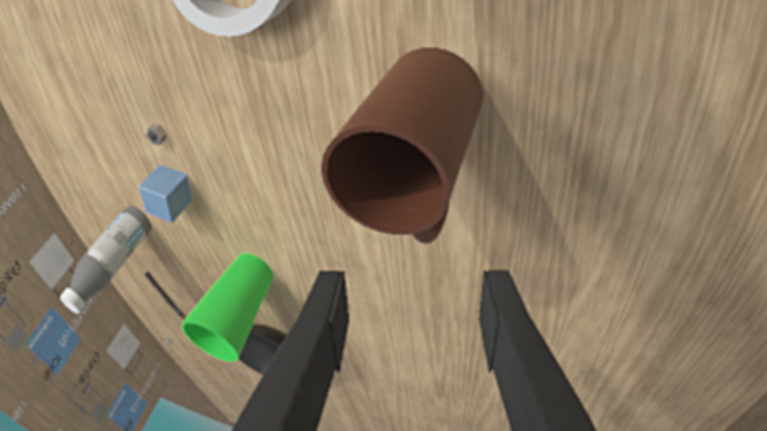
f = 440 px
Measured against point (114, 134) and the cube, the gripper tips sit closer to the cube.
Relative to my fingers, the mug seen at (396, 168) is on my left.
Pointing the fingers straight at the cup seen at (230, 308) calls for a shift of 19.2 cm left and 16.4 cm down.
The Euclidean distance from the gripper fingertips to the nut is 35.4 cm.
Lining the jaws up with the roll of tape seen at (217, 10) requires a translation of 14.2 cm left and 12.4 cm up.
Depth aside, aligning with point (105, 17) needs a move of 28.3 cm left and 14.5 cm up.
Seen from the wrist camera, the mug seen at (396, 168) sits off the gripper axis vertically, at 1.1 cm up.
